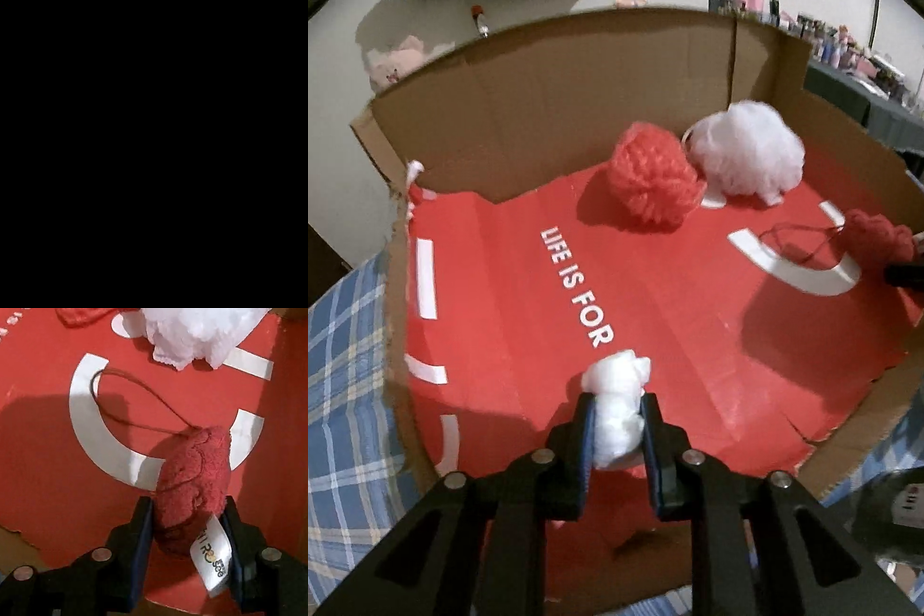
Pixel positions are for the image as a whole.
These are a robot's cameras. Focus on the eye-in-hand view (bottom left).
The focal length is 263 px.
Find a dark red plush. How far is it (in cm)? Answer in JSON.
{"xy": [196, 483], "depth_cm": 10.6}
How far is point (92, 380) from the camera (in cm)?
17.1
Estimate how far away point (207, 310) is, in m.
0.142
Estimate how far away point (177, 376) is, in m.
0.180
